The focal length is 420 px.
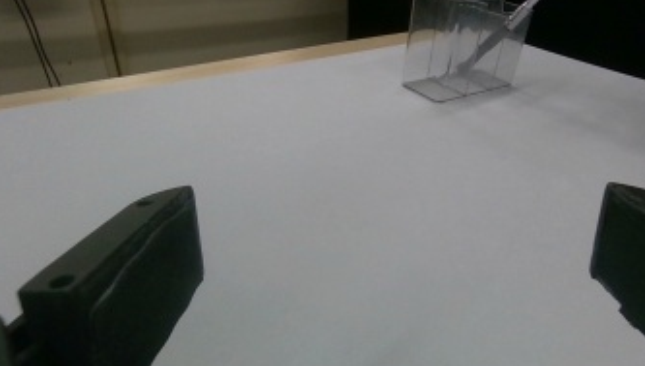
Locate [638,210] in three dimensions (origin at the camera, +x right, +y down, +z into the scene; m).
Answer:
(0.061, 0.005, 0.077)

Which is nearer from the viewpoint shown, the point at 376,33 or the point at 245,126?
the point at 245,126

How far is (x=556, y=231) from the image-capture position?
0.845 feet

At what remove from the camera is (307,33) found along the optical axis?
1.807 metres

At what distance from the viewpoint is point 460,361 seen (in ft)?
0.598

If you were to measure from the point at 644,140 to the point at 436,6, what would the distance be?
0.763ft

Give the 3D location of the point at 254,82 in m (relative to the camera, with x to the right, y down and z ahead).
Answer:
(-0.069, -0.103, 0.434)

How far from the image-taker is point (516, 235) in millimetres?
254

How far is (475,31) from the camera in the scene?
38.8 centimetres

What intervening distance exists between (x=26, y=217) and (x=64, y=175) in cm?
4.5

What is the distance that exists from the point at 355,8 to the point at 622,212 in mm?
1439

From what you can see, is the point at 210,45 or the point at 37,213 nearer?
the point at 37,213

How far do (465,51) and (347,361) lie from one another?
32.3cm

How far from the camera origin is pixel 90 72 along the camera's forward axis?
4.497 ft

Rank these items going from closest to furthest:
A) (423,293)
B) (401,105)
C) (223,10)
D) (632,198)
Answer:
(632,198), (423,293), (401,105), (223,10)

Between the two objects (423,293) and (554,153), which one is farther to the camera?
(554,153)

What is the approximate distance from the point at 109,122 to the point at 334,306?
0.825ft

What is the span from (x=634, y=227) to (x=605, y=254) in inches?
0.41

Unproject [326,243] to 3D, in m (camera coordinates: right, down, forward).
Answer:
(0.003, 0.034, 0.243)

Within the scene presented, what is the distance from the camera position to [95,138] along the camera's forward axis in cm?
32.7

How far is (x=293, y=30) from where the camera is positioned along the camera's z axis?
5.763 ft

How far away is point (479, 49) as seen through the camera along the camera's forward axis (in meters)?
0.404

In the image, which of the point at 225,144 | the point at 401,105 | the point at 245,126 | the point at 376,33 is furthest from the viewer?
the point at 376,33
